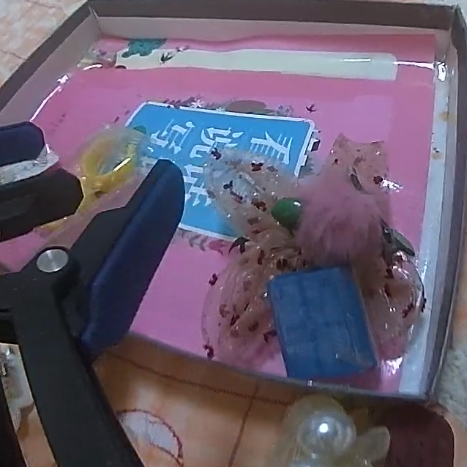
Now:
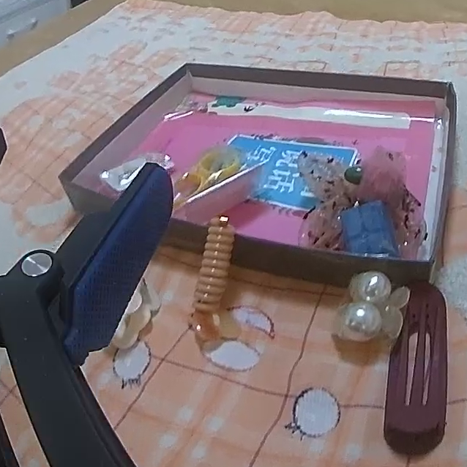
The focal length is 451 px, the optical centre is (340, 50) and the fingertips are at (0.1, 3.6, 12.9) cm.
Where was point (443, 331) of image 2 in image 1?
out of view
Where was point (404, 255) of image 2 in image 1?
[382, 356]
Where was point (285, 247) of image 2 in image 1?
[185, 354]
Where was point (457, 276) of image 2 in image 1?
out of view
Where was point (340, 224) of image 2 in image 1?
[270, 300]
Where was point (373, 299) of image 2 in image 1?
[324, 455]
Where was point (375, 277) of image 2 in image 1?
[327, 421]
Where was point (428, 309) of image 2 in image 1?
[423, 450]
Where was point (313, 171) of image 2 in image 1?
[231, 184]
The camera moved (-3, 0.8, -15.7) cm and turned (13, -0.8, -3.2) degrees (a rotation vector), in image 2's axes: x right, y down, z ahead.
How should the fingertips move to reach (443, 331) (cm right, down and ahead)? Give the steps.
Same point in image 1: out of view, so can't triangulate
Depth by eye: about 21.8 cm
Right of the camera: about 6.0 cm
Down from the camera: about 16.2 cm
Offset = (right, down, depth) - fingertips = (6.0, 16.2, 21.8) - (0.1, 3.6, 12.9) = (5.9, 12.6, 8.9) cm
Would the fingertips close on that exact spot? no
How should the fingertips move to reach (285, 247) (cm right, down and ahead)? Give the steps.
Same point in image 1: (185, 354)
Lens distortion: too large to triangulate
Depth by eye: about 25.6 cm
Right of the camera: about -3.3 cm
Down from the camera: about 12.0 cm
Offset = (right, down, depth) - fingertips = (-3.3, 12.0, 25.6) - (0.1, 3.6, 12.9) = (-3.4, 8.4, 12.7) cm
Would the fingertips close on that exact spot? no
